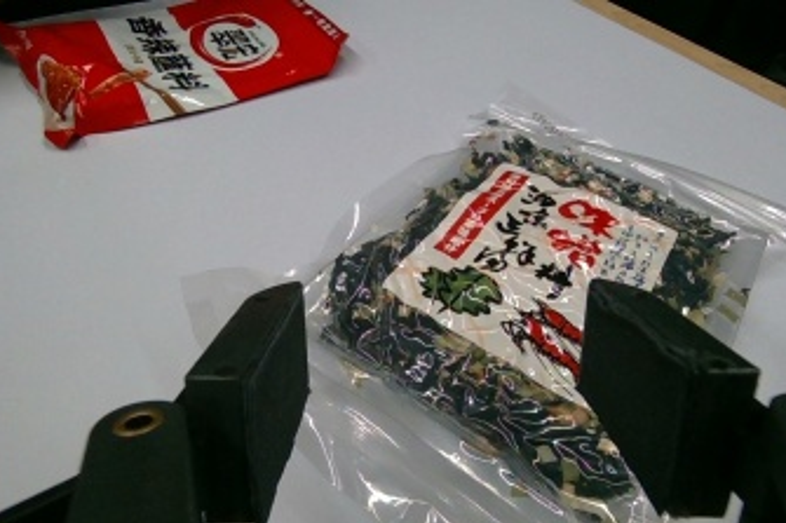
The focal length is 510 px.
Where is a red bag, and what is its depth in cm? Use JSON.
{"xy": [156, 64], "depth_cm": 35.8}
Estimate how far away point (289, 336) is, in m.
0.087
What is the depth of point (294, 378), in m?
0.091
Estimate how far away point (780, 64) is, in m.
1.816
